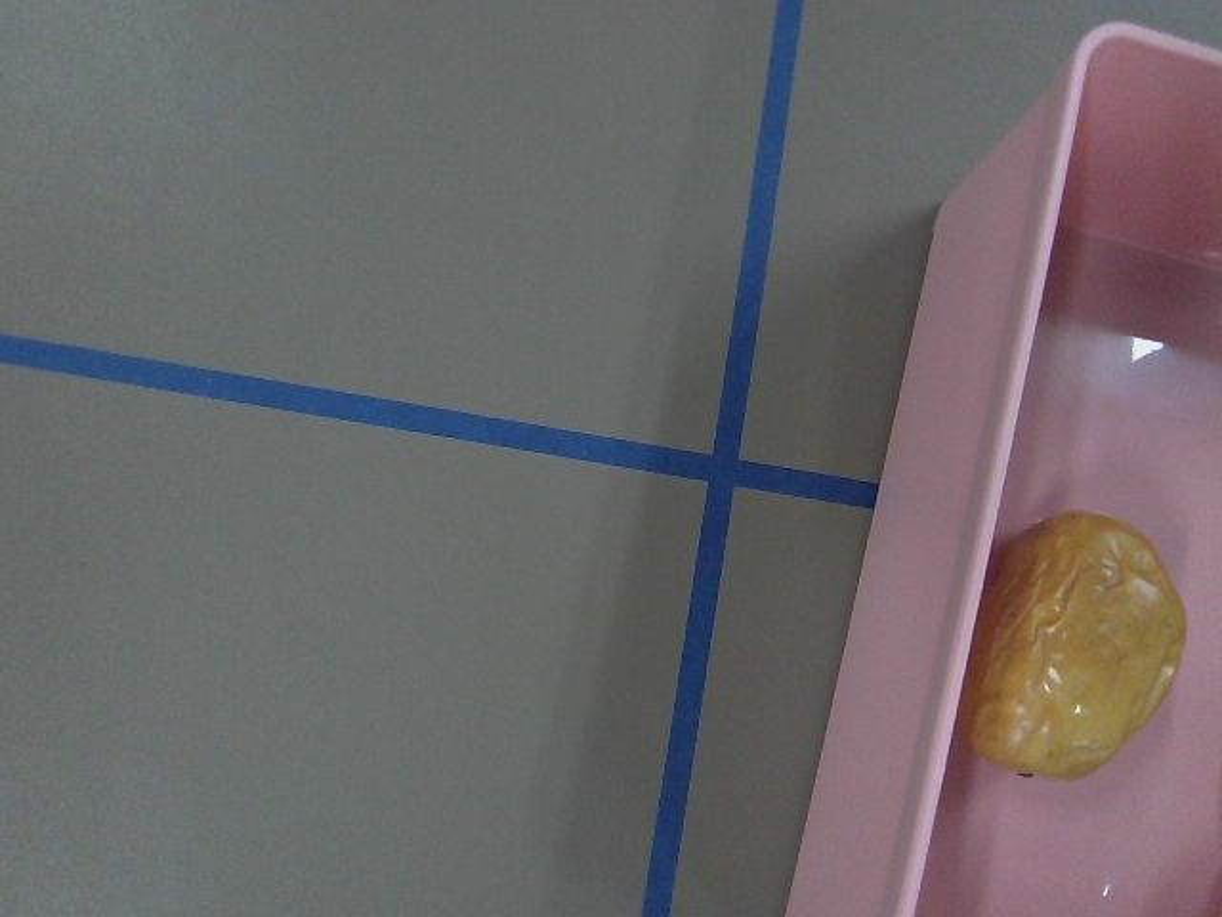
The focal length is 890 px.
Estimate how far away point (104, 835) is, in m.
0.301
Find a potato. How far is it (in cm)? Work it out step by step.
Position in the image: (1070, 640)
Opposite edges: (1045, 776), (1110, 518)
Span in the image = sqrt((1110 - 1045)^2 + (776 - 518)^2) = 266 px
Real span ≈ 9.1 cm
Depth = focal length * real span / span in the image = 890 * 9.1 / 266 = 30.4 cm
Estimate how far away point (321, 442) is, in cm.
31.6
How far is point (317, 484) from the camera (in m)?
0.315
